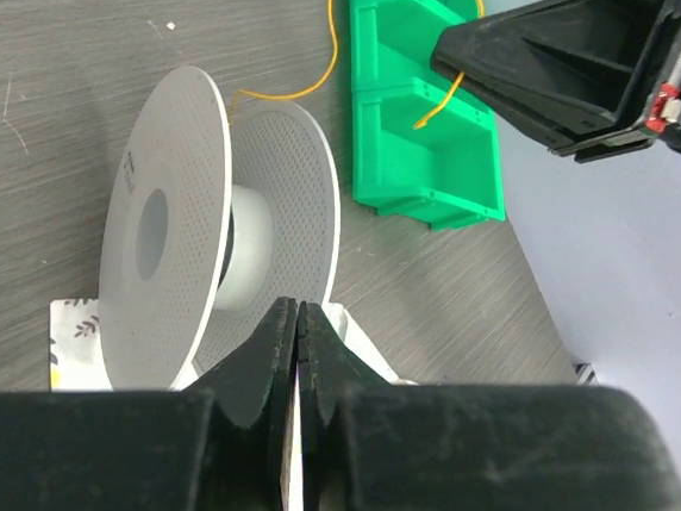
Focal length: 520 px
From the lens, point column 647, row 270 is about 0.701m away.
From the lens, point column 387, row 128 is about 0.604m away.
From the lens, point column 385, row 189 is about 0.519m away.
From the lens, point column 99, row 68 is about 0.401m away.
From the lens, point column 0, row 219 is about 0.333m away.
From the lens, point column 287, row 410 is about 0.075m away.
